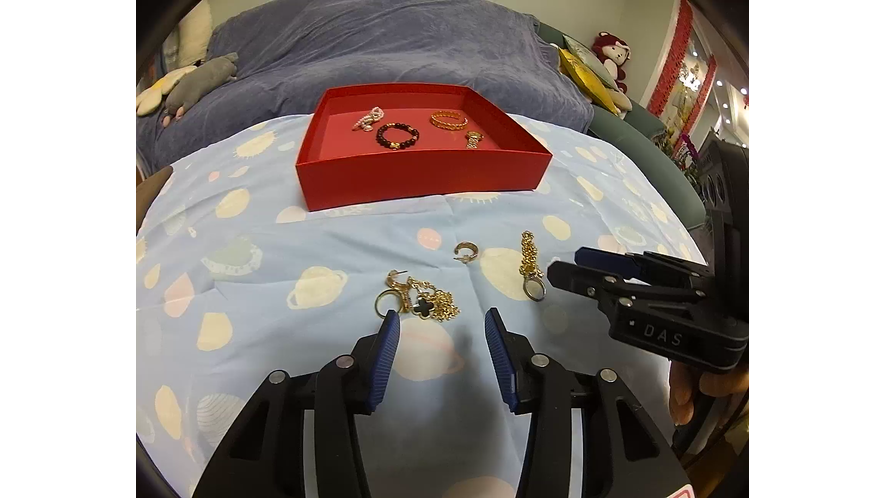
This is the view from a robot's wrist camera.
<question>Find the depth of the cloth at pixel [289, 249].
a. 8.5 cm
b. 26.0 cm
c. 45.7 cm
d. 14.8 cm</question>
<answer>d.</answer>
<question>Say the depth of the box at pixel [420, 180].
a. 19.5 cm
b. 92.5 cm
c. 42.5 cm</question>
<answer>a.</answer>
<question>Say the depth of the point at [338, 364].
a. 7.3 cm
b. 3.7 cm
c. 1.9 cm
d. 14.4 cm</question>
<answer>a.</answer>
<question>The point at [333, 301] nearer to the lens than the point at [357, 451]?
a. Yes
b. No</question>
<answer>b.</answer>
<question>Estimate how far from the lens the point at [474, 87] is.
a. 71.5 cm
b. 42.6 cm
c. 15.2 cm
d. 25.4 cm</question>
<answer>a.</answer>
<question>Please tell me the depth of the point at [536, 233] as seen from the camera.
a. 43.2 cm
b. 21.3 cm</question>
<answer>b.</answer>
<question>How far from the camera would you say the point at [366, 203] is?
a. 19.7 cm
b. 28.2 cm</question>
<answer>a.</answer>
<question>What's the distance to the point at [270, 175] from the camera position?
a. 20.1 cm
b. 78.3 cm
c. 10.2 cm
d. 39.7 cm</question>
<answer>a.</answer>
